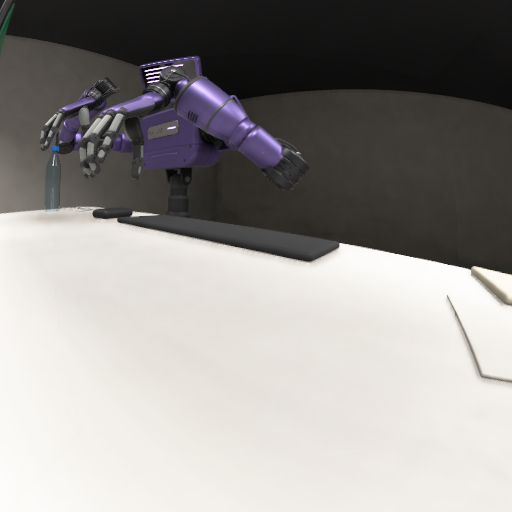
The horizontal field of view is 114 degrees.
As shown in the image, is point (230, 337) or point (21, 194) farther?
point (21, 194)

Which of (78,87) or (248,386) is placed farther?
(78,87)

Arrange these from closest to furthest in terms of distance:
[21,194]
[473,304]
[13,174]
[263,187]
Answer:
1. [473,304]
2. [13,174]
3. [21,194]
4. [263,187]

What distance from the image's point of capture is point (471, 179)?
3301 millimetres

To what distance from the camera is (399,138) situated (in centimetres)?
390.4

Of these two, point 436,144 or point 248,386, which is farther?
point 436,144

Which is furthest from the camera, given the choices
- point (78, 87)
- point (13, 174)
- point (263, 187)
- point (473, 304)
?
point (263, 187)

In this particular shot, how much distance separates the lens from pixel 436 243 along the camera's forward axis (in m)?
3.855

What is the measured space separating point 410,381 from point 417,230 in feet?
16.029

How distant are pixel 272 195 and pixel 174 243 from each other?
533.0cm

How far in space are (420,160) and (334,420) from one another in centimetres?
505.6

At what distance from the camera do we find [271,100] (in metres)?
5.122

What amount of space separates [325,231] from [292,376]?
16.764 feet

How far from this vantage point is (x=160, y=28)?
2472 mm

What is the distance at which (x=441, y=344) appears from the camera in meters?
0.124

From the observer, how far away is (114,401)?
72mm

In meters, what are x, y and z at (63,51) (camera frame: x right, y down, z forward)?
(-3.034, -3.223, 2.305)

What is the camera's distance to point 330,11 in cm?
200.5

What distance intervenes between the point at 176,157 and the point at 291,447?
4.247ft

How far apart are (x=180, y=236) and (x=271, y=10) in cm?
348.2

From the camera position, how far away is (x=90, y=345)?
0.330 feet

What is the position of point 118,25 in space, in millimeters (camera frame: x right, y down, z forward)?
(-1927, -3230, 2196)

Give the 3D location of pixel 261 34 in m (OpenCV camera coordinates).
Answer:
(0.079, -3.176, 2.733)
